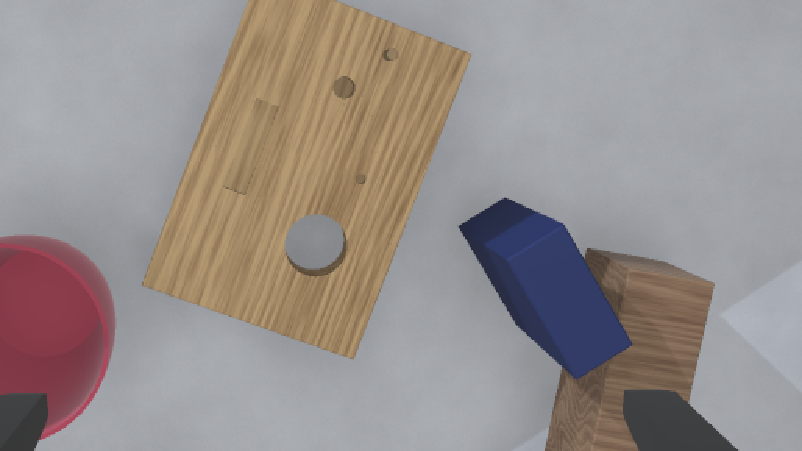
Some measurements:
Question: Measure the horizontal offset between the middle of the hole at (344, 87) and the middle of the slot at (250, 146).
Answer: 5 centimetres

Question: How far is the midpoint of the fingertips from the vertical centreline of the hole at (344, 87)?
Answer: 5 centimetres

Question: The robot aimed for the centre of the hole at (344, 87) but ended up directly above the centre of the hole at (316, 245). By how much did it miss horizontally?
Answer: 7 centimetres

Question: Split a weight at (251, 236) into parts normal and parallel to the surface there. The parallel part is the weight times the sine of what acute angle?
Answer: 0°

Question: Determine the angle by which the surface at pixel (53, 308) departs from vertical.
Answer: 90°

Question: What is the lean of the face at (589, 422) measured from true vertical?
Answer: 1°

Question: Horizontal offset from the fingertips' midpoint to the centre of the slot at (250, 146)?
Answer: 2 centimetres

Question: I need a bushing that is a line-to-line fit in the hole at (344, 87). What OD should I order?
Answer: 1 centimetre

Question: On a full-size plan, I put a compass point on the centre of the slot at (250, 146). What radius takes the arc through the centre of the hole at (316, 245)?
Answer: 5 centimetres

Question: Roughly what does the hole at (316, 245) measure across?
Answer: 3 centimetres

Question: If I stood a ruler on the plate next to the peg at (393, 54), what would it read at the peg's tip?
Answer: 1 centimetre

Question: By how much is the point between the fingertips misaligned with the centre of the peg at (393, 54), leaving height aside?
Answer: 8 centimetres

